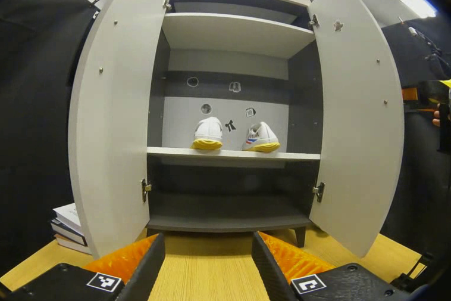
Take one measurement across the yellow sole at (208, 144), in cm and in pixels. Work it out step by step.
True span ≈ 6.4 cm
Endpoints: (192, 143), (221, 146)
Span in pixels = √((221 - 192)² + (146 - 143)²) = 29 px
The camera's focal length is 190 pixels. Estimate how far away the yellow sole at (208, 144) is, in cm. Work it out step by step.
Depth = focal length × true span / span in pixels = 190 × 6.4 / 29 = 41.9 cm
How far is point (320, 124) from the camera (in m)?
0.459
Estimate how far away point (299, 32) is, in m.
0.427
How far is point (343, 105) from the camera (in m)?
0.355
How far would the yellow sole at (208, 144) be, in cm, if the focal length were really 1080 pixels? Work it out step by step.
Depth = focal length × true span / span in pixels = 1080 × 6.4 / 29 = 238.3 cm
